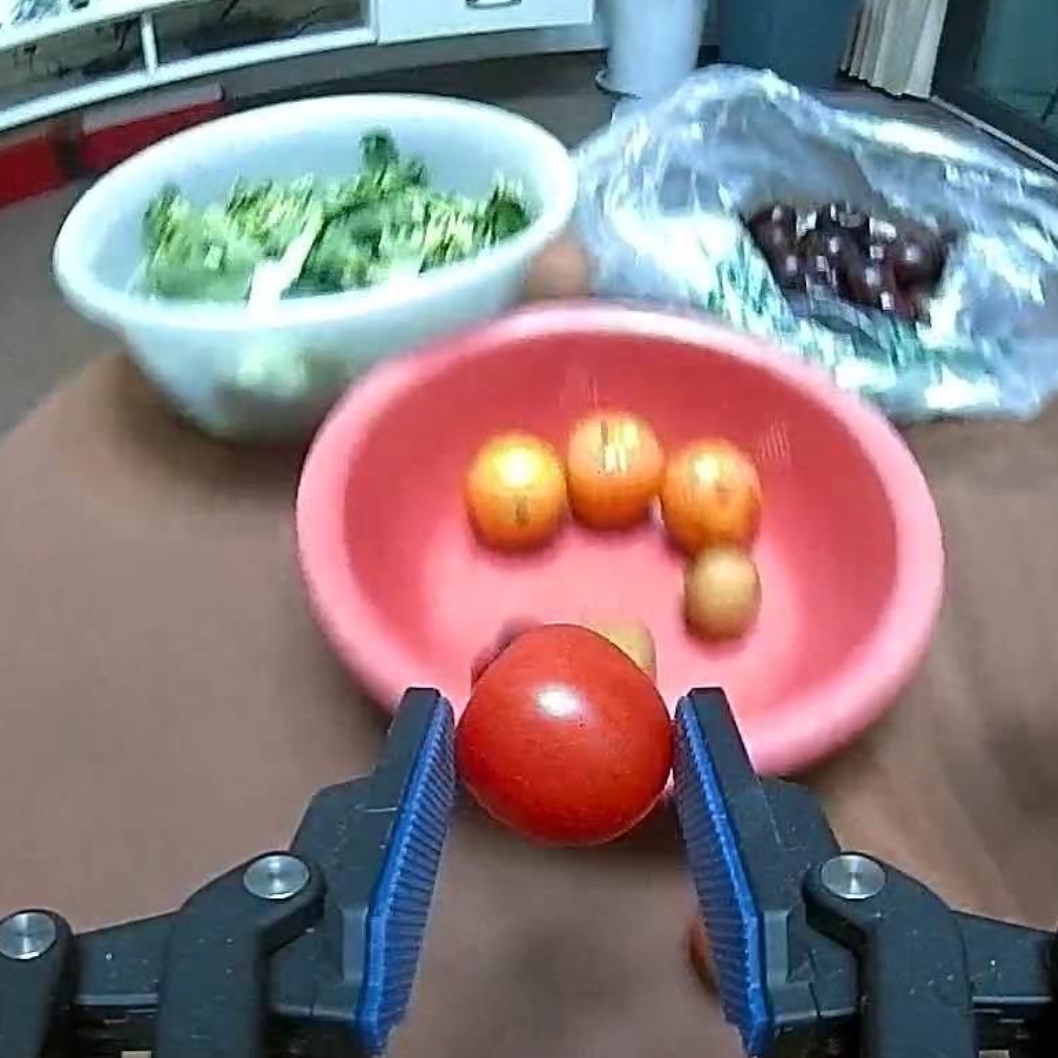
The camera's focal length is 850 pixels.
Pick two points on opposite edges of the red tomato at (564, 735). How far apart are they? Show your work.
True size ≈ 3.6 cm
Endpoints: (564, 623), (564, 846)
Apparent size = 846 - 623 = 223 px
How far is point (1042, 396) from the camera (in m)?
0.357
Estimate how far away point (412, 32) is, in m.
1.861
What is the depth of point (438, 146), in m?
0.469
